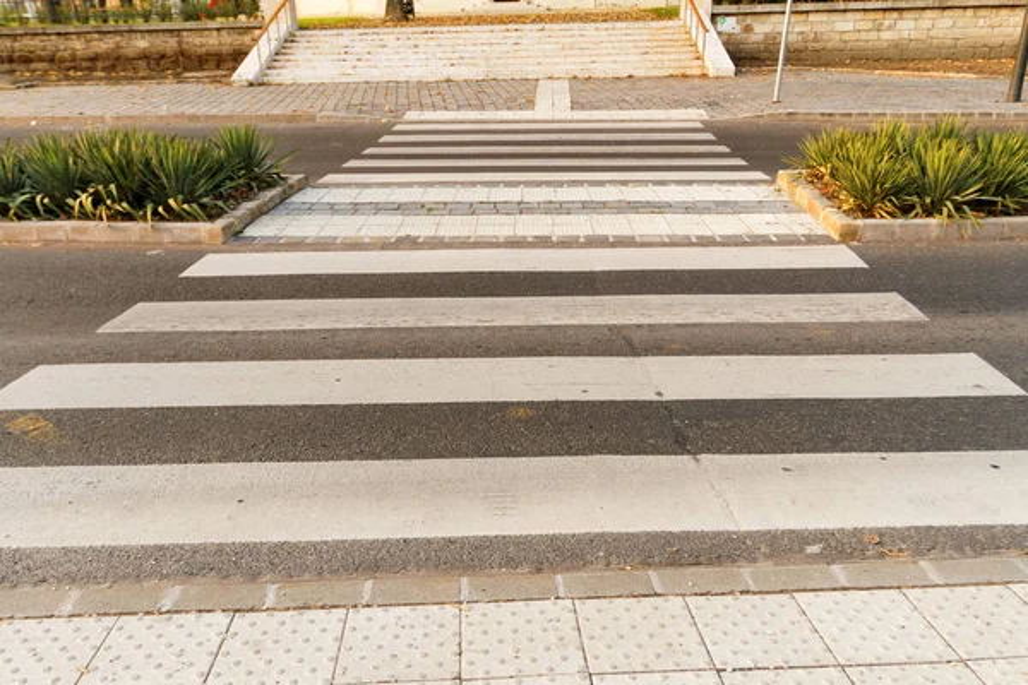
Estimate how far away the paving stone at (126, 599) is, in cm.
327.3
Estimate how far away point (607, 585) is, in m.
3.346
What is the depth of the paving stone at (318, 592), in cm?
329.7
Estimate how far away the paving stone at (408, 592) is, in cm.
331.2
